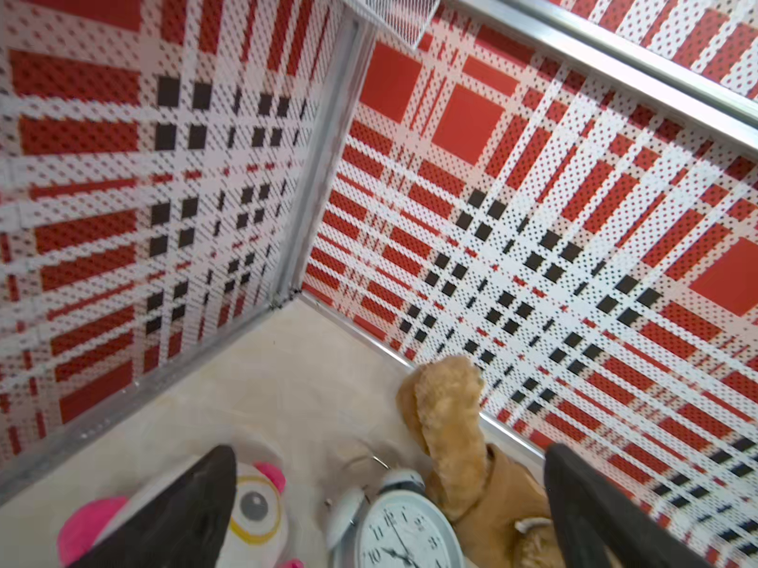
**Question:** Which ways, and how much each, should the gripper shift so its fingertips land on the brown plush toy at (485,492) (centimetres)? Use signs: + is right and up and forward.
**Answer:** +9.4, -21.6, +12.2

